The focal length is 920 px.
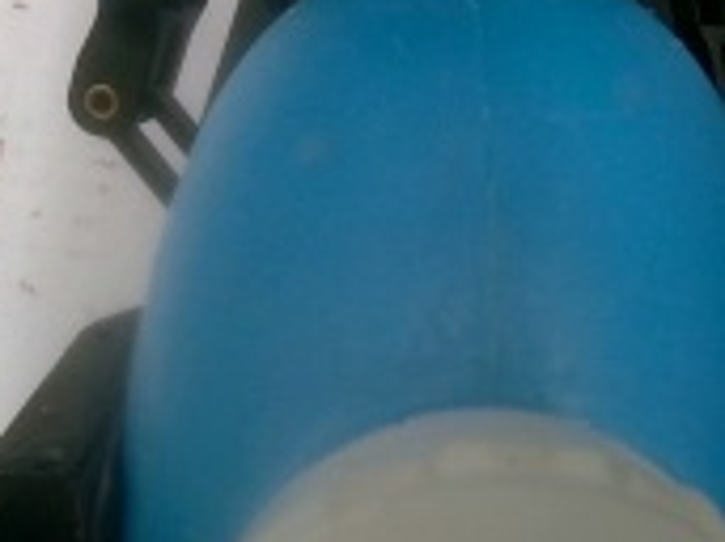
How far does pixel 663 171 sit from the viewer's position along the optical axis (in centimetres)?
6.6

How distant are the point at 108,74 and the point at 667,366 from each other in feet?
0.320

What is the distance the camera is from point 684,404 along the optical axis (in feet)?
0.202

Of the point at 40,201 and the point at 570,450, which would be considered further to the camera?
the point at 40,201

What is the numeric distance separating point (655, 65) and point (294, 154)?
0.028 m

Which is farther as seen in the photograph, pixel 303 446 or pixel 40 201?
pixel 40 201

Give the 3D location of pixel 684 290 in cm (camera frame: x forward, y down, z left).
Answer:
(6.4, 0.1, -2.2)

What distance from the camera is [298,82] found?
6.9 centimetres

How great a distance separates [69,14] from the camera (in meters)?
0.334

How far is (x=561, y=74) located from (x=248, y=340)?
0.096ft

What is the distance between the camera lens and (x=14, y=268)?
0.334 meters

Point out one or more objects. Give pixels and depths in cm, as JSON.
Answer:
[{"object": "blue bottle", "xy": [476, 247], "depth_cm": 6.2}]

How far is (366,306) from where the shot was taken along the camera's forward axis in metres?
0.061

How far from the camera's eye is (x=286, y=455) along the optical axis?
0.061 m

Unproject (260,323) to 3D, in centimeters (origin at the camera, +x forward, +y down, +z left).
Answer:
(6.3, 0.4, 0.7)

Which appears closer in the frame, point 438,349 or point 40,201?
point 438,349

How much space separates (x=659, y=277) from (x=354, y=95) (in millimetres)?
25

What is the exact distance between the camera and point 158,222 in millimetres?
334
